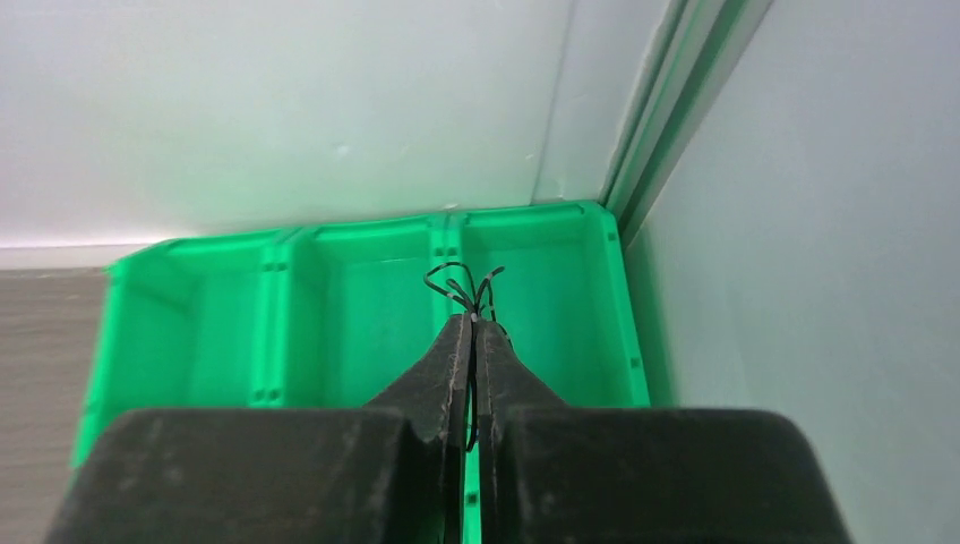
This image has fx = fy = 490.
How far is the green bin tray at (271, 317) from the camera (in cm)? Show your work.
Real span ≈ 36.0 cm
Edges: (96, 356), (628, 299)
Span in the image = √((628 - 96)² + (356 - 299)²) = 535 px
Depth = focal length · real span / span in the image = 490 · 36.0 / 535 = 33.0 cm
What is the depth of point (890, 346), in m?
0.144
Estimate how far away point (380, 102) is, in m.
0.288
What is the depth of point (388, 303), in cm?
41.1
